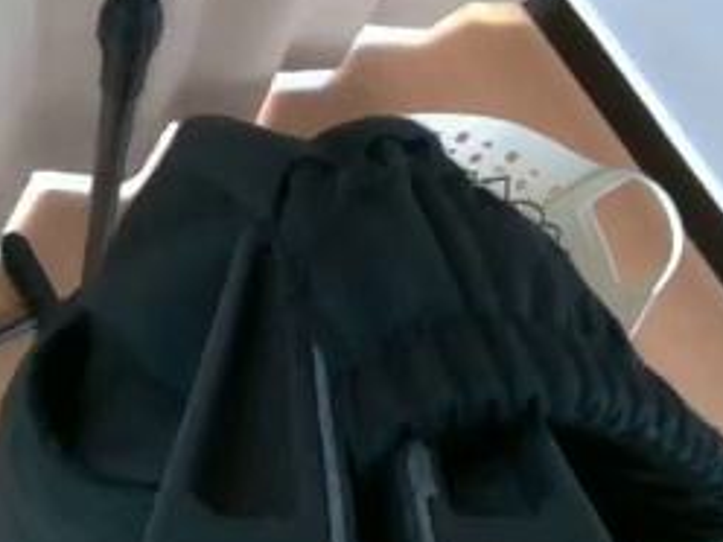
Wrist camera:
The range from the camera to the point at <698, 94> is 1.52 meters.
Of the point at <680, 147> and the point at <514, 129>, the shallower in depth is the point at <514, 129>.
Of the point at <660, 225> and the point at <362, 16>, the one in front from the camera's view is the point at <660, 225>.
